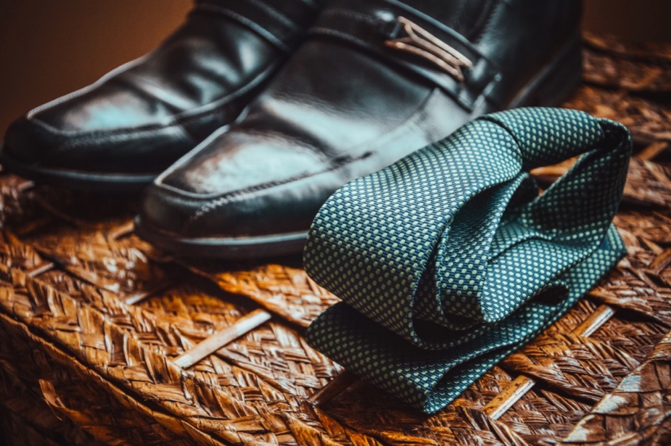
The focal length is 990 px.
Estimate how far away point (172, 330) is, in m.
0.451
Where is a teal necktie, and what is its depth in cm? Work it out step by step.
Pixel: (465, 250)
Edge pixels: (325, 352), (626, 132)
Size in the image = √((626 − 325)² + (352 − 132)²) = 373 px
True size ≈ 15.4 cm
Distance from the camera = focal length × true size / size in the image = 990 × 15.4 / 373 = 40.9 cm
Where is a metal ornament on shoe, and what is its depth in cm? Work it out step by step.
Pixel: (430, 49)
Edge pixels: (396, 19), (469, 67)
Size in the image = √((469 − 396)² + (67 − 19)²) = 87 px
True size ≈ 4.6 cm
Distance from the camera = focal length × true size / size in the image = 990 × 4.6 / 87 = 52.3 cm
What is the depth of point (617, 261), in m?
0.457
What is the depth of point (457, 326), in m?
0.391
